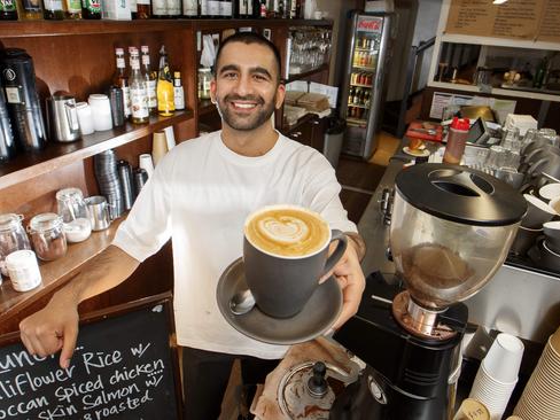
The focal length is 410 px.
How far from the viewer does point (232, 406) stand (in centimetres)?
176

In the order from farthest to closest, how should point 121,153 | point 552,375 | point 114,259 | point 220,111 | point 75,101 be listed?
point 121,153, point 75,101, point 220,111, point 114,259, point 552,375

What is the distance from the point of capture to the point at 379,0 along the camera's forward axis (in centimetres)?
548

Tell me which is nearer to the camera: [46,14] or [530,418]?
[530,418]

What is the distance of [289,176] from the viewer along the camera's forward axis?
1.42 m

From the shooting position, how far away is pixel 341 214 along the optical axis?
1225 millimetres

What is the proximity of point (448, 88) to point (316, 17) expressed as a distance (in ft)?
6.78

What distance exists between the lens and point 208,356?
1.56 metres

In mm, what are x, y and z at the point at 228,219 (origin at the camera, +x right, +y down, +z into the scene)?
(-175, 34, 1407)

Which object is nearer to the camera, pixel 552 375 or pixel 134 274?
pixel 552 375

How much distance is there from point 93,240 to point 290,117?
2.47 m

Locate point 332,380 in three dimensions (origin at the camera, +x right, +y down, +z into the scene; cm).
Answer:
(14, 46, 110)

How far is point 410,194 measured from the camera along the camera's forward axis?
29.1 inches

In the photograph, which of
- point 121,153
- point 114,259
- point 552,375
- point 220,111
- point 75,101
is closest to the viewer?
point 552,375

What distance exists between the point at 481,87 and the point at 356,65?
5.80ft

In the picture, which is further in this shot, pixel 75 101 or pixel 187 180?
pixel 75 101

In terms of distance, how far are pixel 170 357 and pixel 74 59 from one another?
1.44 meters

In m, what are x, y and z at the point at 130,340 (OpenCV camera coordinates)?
(-0.34, 0.29, 0.92)

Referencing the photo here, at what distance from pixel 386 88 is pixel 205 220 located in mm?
5517

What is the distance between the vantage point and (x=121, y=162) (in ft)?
6.90

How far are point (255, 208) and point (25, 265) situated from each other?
35.3 inches

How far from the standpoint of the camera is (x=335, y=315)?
780 mm

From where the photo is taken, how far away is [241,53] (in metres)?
1.38
